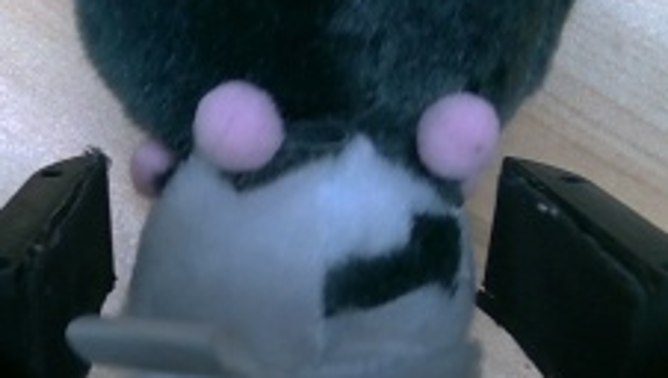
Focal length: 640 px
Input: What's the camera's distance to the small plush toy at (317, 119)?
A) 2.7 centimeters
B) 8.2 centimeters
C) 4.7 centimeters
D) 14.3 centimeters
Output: B) 8.2 centimeters
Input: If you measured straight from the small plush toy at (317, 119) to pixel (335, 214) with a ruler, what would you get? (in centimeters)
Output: 1.2 centimeters
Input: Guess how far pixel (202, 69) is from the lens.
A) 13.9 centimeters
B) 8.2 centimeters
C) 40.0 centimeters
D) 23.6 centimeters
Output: B) 8.2 centimeters
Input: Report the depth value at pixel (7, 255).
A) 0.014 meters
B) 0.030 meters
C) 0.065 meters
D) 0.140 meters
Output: C) 0.065 meters
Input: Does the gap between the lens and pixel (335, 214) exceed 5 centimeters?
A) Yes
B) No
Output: A) Yes
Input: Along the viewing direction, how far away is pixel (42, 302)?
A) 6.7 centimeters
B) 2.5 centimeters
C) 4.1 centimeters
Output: A) 6.7 centimeters
